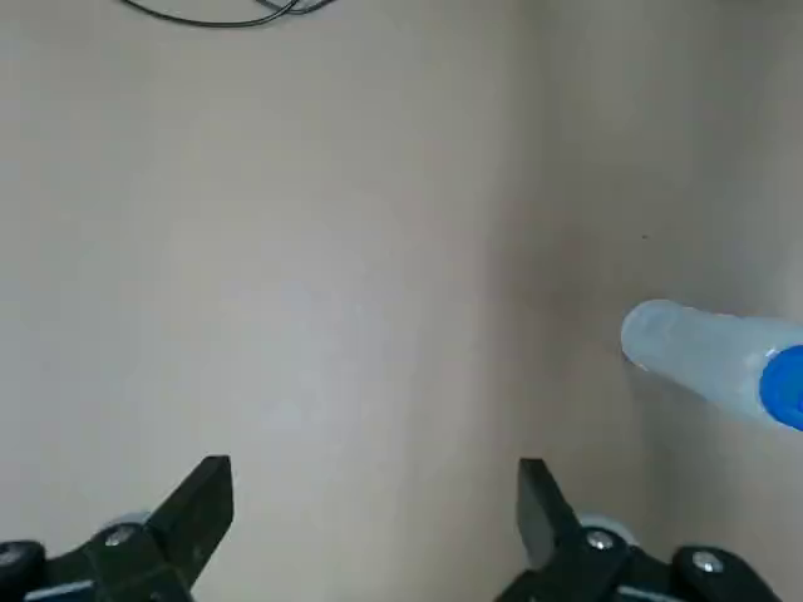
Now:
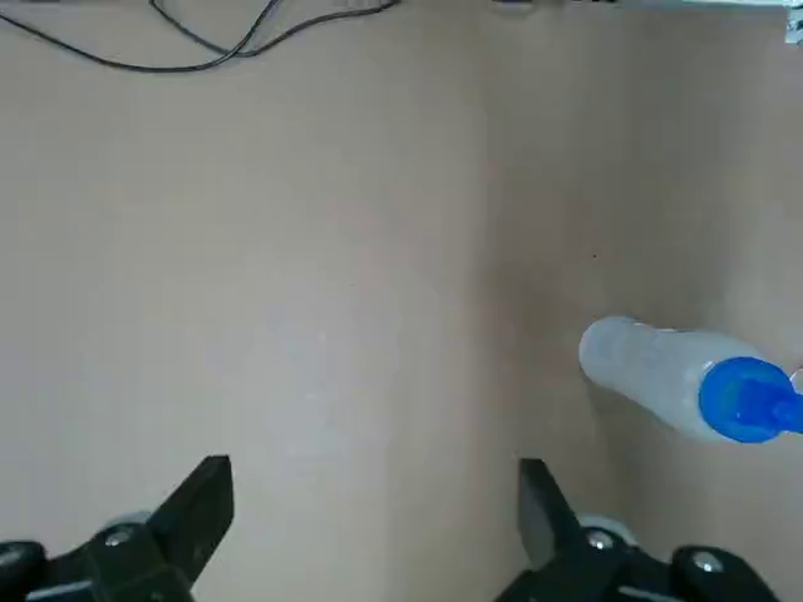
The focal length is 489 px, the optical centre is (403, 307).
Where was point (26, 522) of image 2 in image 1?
[65, 475]
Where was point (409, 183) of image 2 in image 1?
[457, 154]
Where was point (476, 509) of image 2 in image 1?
[506, 487]
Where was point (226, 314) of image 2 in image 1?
[265, 279]
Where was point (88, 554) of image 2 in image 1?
on the gripper
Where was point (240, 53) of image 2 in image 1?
[292, 10]
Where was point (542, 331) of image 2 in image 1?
[584, 312]
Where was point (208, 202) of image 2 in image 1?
[251, 165]
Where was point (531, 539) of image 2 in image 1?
on the gripper
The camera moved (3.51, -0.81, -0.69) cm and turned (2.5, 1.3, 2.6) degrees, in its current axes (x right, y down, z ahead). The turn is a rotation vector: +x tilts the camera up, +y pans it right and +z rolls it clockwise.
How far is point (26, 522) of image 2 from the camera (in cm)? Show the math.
Match in image 1: (65, 475)
Lens distortion: small
With the camera's turn undone = (65, 475) rotated by (-2.5, -1.3, -2.6) degrees = (51, 518)
Parallax in x = 51 - 26 = 25 px
Pixels from centre = 51 - 403 = -352 px
Depth = (focal length * move right - pixels from centre * move ahead) / parallax = (489 * 3.51 - (-352) * (-0.69)) / 25 = (1716.39 - 242.88) / 25 = 1473.51 / 25 = 58.9 cm
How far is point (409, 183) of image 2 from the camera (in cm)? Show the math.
Match in image 1: (457, 154)
Lens distortion: small
With the camera's turn undone = (457, 154) rotated by (-2.5, -1.3, -2.6) degrees = (439, 175)
Parallax in x = 439 - 409 = 30 px
Pixels from centre = 439 - 403 = 36 px
Depth = (focal length * move right - pixels from centre * move ahead) / parallax = (489 * 3.51 - 36 * (-0.69)) / 30 = (1716.39 - (-24.84)) / 30 = 1741.23 / 30 = 58.0 cm
